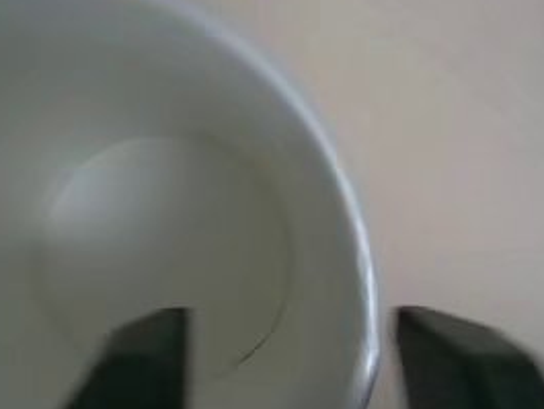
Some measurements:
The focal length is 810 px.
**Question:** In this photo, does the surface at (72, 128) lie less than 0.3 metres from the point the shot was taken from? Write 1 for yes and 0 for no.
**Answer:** 1

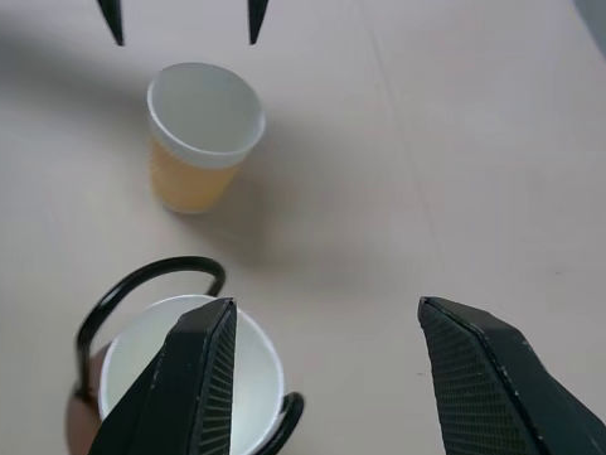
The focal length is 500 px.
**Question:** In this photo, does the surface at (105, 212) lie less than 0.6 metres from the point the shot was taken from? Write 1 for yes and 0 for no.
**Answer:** 1

